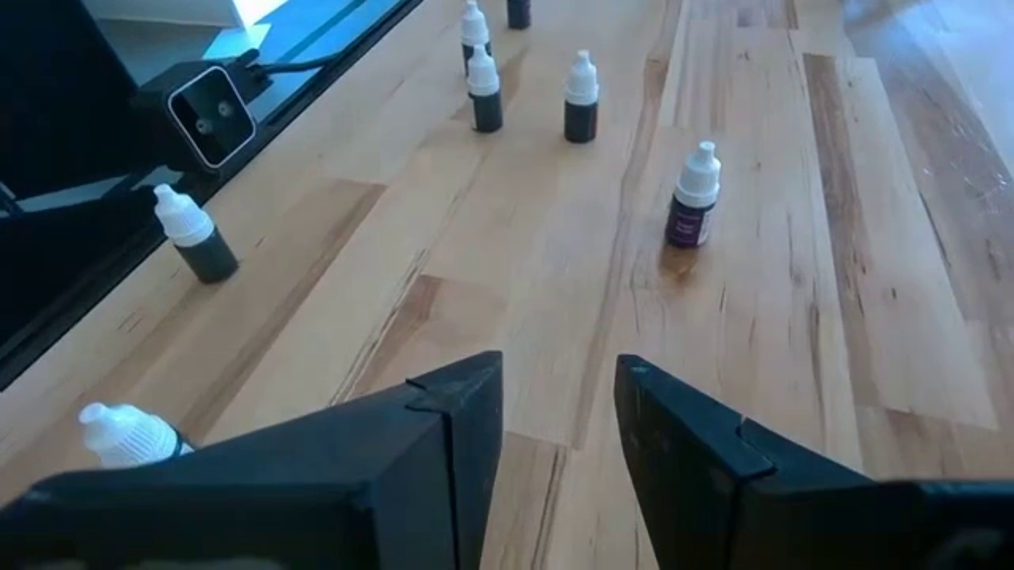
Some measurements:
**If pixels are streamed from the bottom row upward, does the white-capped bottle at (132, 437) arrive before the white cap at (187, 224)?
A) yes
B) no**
A

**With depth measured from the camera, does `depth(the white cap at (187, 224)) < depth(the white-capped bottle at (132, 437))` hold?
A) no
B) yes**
A

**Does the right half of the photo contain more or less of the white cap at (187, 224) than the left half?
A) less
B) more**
A

